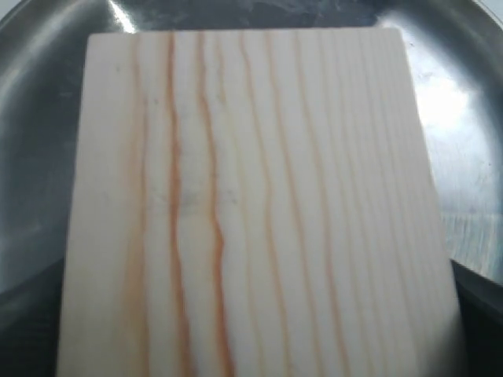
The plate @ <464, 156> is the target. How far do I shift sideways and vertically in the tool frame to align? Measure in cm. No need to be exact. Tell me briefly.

It's 9 cm right and 2 cm up.

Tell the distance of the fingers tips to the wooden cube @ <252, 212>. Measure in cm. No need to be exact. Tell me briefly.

5 cm in a straight line.

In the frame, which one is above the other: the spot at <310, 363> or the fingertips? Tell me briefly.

The fingertips appear above the spot at <310, 363> in the frame.

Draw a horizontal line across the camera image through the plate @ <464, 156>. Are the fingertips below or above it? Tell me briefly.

In the camera image, the fingertips are below the plate @ <464, 156>.

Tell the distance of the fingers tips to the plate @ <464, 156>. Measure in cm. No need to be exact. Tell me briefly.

10 cm in a straight line.

